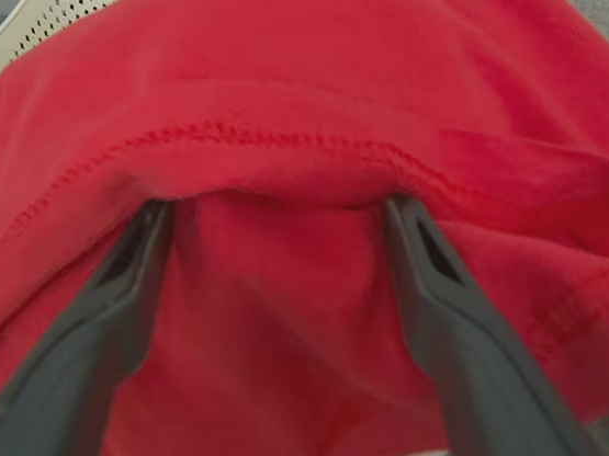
What's the depth of pixel [495, 371] in this frame?
[1] 0.078 m
[2] 0.131 m
1
Find the distance between pixel [444, 294] and the camera.
[1] 0.089 m
[2] 0.145 m
1
Checking: how far is pixel [494, 377] from my camera right now?
[1] 0.031 m
[2] 0.049 m
[3] 0.077 m
[4] 0.020 m
3
What's the depth to pixel [433, 317]?
[1] 0.088 m
[2] 0.146 m
1
Say the depth of pixel [536, 420].
[1] 0.100 m
[2] 0.143 m
[3] 0.070 m
[4] 0.204 m
3
need distance pixel [507, 346] to pixel [495, 371]
0.004 m.
What's the z-distance of pixel [487, 352] from the camera?
[1] 0.034 m
[2] 0.053 m
[3] 0.081 m
3
What's the z-distance of pixel [507, 346] from the camera?
[1] 0.079 m
[2] 0.037 m
1
